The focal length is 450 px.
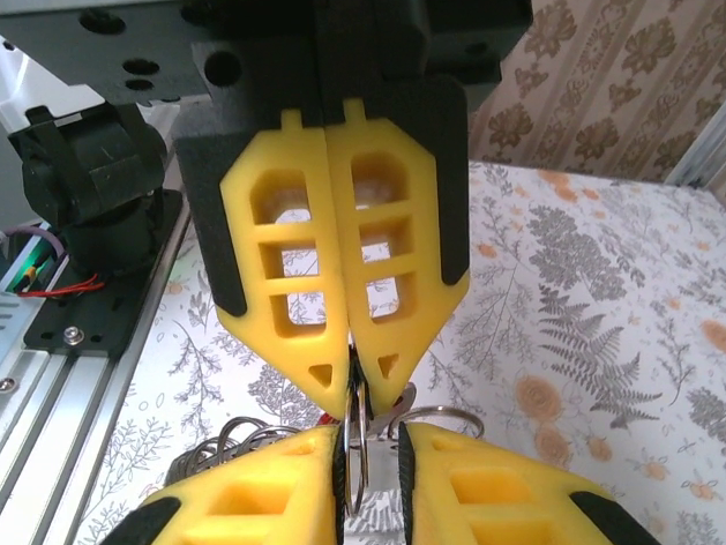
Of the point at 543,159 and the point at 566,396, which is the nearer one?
the point at 566,396

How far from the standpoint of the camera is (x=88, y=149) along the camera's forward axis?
0.293 m

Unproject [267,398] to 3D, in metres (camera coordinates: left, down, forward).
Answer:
(0.072, 0.095, 0.338)

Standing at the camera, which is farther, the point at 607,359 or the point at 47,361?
the point at 607,359

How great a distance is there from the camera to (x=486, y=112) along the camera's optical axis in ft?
2.140

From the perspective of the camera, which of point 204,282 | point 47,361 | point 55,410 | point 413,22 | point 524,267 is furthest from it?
point 524,267

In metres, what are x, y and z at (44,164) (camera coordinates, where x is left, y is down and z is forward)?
(0.206, -0.070, 0.290)

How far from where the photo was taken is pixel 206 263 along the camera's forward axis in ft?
0.277

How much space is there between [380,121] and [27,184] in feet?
1.074

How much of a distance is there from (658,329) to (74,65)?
0.513 metres

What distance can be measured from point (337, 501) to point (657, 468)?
0.370 m

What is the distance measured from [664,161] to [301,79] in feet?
2.696

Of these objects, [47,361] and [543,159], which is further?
[543,159]

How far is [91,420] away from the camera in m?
0.309

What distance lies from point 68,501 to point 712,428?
1.601ft

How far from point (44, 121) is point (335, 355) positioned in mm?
287

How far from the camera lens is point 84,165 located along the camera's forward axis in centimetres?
29.3

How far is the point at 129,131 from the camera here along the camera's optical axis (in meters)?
0.312

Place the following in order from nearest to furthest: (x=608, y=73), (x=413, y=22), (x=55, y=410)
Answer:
1. (x=413, y=22)
2. (x=55, y=410)
3. (x=608, y=73)

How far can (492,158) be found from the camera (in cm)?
70.7

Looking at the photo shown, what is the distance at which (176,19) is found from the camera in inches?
2.98

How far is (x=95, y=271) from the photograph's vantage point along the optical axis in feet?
1.226

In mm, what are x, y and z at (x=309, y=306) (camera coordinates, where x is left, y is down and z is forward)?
(47, 30, 399)
